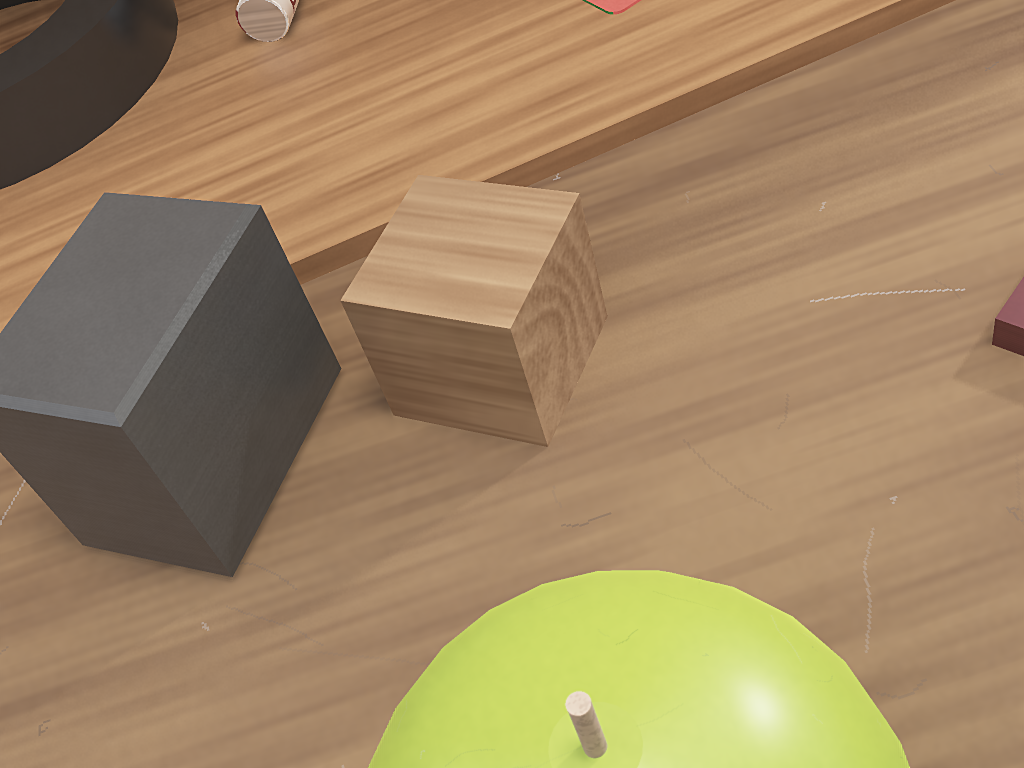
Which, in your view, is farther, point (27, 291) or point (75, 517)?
point (27, 291)

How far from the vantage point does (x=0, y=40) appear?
363mm

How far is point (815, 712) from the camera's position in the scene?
13.1cm

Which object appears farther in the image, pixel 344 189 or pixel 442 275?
pixel 344 189

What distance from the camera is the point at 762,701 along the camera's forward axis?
0.130m

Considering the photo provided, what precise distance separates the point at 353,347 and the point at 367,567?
5.5cm

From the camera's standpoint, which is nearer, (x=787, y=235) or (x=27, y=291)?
(x=787, y=235)

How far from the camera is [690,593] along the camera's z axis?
5.65 inches

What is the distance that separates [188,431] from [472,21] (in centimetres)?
15.4

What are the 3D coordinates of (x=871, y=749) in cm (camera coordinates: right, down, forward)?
(3.9, 3.9, 13.3)

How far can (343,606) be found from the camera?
21.9 centimetres

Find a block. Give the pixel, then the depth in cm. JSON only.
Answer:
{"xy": [163, 379], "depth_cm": 20.1}

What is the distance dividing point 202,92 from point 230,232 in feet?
0.401

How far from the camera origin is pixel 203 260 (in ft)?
0.694

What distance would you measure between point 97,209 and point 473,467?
0.277ft

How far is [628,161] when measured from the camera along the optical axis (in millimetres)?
279

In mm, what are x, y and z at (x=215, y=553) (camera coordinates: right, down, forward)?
(-53, 30, 221)

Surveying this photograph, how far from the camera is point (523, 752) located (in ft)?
0.420
